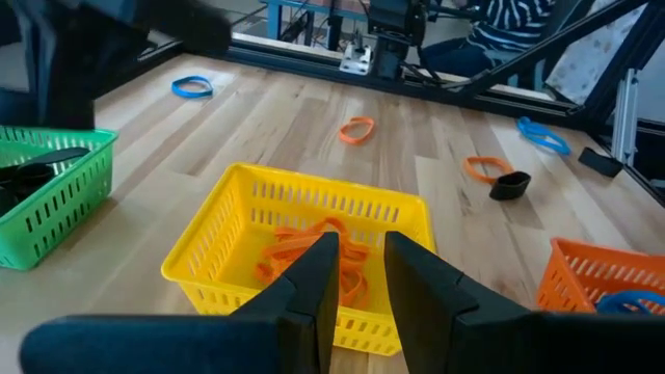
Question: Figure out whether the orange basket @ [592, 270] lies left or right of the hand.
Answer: right

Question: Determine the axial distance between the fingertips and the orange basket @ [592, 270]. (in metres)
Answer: 0.117

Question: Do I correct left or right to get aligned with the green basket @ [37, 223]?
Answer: left

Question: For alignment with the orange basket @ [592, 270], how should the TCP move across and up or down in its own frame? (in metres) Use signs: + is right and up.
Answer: 0.182, -0.086

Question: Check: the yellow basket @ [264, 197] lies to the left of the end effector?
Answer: Yes

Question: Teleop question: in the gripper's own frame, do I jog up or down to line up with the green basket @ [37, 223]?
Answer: down

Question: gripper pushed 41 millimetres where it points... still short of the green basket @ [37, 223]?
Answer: Yes

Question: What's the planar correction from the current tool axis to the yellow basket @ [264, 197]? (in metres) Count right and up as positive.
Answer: -0.066, -0.042

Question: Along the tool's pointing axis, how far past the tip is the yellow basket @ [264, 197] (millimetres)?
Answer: 152

